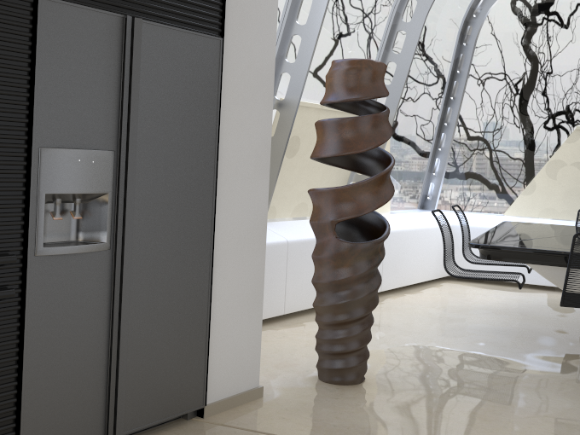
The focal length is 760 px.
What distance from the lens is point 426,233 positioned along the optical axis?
779cm

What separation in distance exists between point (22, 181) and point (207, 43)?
1.13 meters

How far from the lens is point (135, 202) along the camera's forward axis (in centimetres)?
316

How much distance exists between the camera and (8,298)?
8.93 ft

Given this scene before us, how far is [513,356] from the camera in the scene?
514cm

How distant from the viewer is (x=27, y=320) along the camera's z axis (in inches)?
110

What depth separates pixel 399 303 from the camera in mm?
6879

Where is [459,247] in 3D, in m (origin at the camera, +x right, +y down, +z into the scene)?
(1.85, 0.33, 8.30)

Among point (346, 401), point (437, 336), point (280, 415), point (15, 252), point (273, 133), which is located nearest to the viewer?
point (15, 252)

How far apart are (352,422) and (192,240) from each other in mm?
1183

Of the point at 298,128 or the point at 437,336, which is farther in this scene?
the point at 298,128

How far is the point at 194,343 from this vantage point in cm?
353

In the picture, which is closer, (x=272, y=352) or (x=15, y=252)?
(x=15, y=252)

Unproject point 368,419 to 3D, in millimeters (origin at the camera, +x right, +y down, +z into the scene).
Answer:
(386, 984, 3764)

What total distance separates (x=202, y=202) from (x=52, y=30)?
3.53 feet

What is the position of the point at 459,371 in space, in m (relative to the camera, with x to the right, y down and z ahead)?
(1.04, 0.94, 4.71)

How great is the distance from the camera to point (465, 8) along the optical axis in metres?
7.85

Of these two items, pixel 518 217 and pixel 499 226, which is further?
pixel 518 217

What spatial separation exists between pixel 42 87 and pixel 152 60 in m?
0.56

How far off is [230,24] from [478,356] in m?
2.85

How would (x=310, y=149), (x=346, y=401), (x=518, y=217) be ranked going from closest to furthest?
(x=346, y=401), (x=310, y=149), (x=518, y=217)

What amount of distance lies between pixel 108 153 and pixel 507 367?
3066 millimetres

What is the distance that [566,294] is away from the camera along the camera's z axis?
4.57 m
